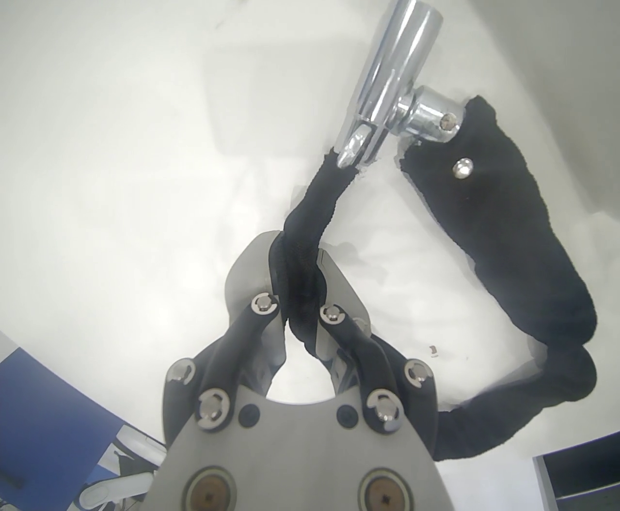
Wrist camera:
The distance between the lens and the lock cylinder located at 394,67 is 3 in.
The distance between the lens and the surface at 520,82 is 3 in.
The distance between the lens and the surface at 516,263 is 4 in.
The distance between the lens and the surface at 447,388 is 7 in.
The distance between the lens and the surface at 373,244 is 5 in.
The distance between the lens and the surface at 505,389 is 6 in.
